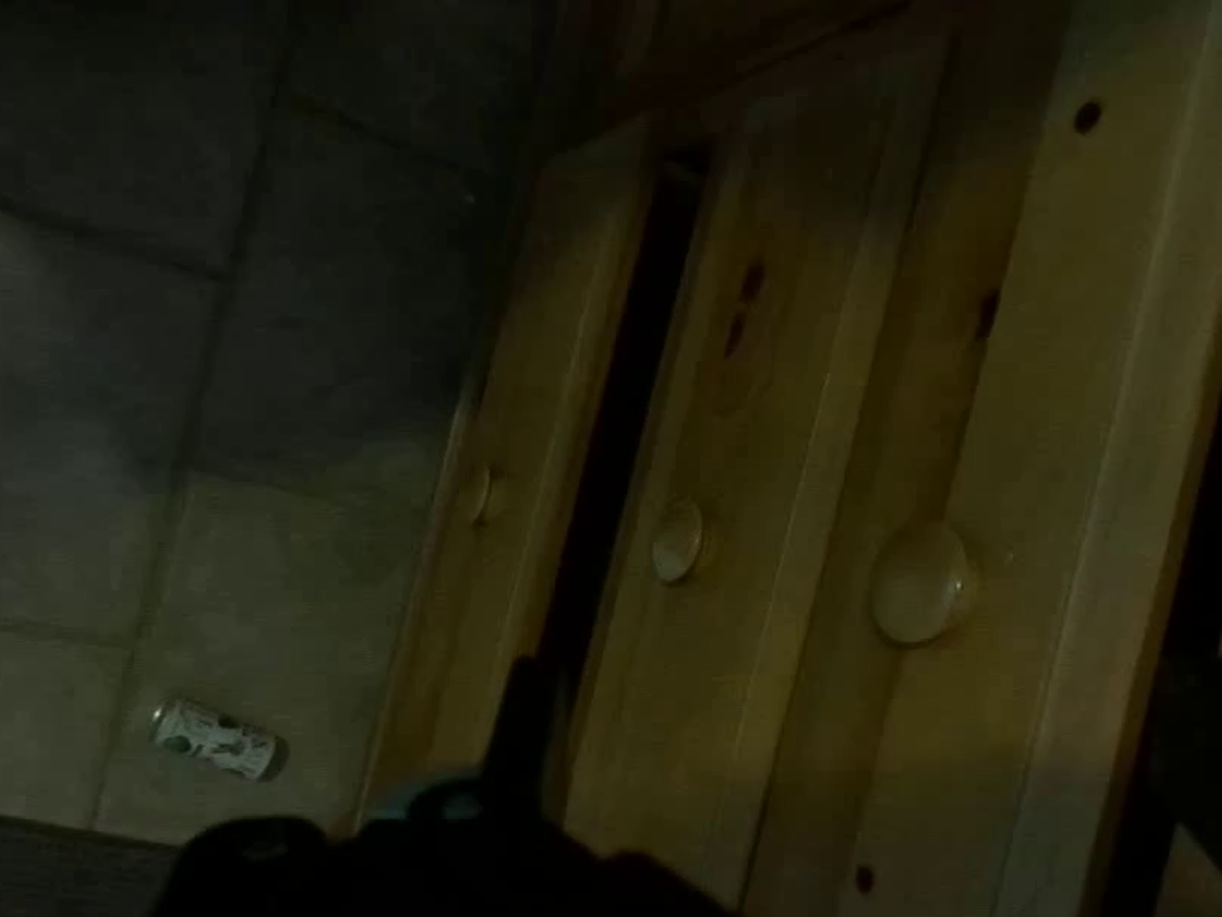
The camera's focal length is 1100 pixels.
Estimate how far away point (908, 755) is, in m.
0.41
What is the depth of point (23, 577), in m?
0.89
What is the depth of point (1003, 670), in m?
0.38
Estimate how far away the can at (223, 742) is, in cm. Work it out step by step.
Actual size: about 11.6 cm
Edge pixels: (152, 716), (283, 764)
Size in pixels = sqrt((283 - 152)^2 + (764 - 716)^2) = 140 px
Distance from the camera = focal length * actual size / size in pixels = 1100 * 11.6 / 140 = 91.1 cm
